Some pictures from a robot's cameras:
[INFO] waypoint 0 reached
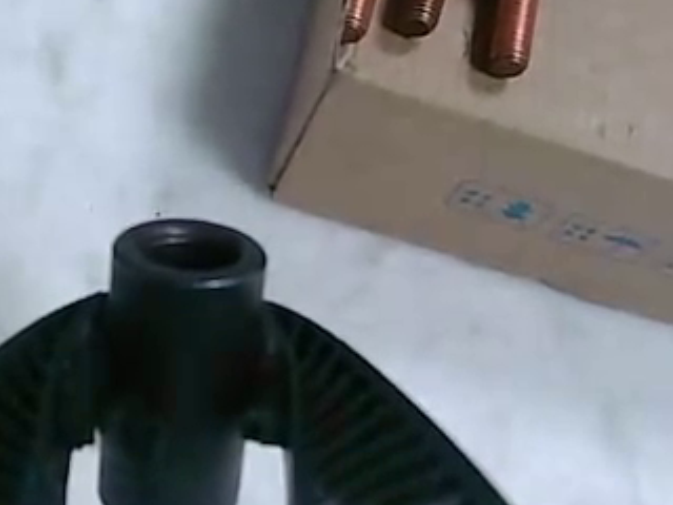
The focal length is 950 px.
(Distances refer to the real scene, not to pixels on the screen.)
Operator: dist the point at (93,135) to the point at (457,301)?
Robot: Roughly 89 millimetres
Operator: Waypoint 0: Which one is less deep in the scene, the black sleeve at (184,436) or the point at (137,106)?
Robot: The black sleeve at (184,436)
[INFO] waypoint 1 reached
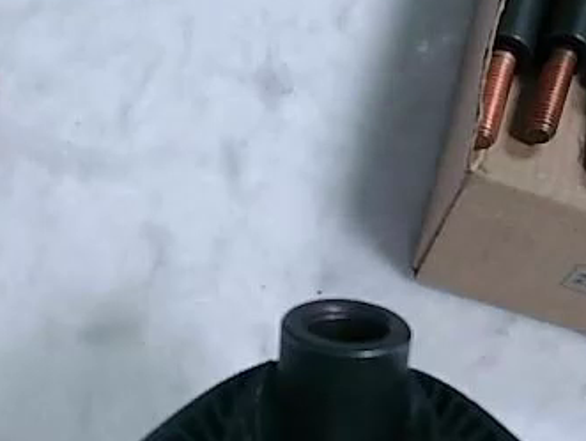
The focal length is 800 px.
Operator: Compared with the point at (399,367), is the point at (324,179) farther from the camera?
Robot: Yep
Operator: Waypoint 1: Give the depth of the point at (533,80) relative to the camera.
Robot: Roughly 236 millimetres
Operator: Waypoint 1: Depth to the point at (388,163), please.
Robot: Roughly 226 millimetres
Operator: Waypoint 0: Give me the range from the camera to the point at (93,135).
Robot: Roughly 205 millimetres
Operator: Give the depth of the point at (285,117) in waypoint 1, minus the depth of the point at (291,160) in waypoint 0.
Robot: 36 millimetres
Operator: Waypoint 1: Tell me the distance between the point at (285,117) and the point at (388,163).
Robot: Roughly 32 millimetres
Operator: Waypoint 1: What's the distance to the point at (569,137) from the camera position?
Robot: Roughly 231 millimetres
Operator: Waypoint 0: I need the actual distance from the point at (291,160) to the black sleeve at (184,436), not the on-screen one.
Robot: Roughly 83 millimetres
